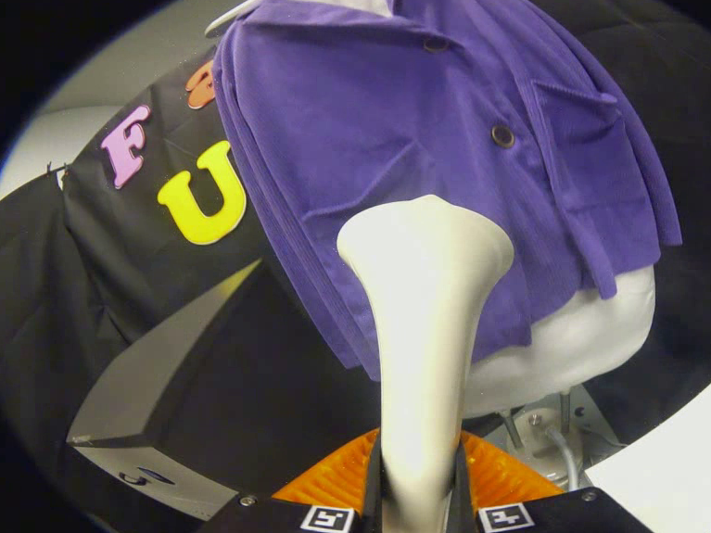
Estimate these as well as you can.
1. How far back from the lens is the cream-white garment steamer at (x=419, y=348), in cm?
Somewhere near 11 cm.
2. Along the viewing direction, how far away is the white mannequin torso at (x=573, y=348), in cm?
Estimated at 24 cm.
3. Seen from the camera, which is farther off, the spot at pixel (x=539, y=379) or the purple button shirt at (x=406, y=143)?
The spot at pixel (x=539, y=379), it's more distant.
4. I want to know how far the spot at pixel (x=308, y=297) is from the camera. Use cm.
I'd say 33 cm.
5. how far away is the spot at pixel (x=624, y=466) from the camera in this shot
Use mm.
It's 217 mm away.
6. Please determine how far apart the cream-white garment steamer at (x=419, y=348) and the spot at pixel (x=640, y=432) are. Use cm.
It comes to 113 cm.
